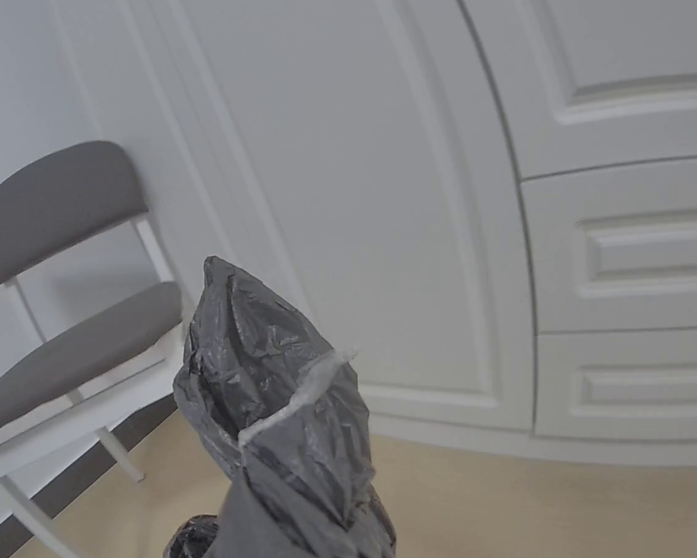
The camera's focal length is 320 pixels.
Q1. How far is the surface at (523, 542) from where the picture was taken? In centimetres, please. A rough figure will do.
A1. 34 cm

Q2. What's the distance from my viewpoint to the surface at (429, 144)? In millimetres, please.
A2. 341 mm

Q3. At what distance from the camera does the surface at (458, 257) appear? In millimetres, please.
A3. 383 mm

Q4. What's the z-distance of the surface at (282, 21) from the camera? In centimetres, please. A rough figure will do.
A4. 34 cm

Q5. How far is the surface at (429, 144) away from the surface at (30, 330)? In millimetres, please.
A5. 813 mm

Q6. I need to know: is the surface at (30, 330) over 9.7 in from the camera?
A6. Yes

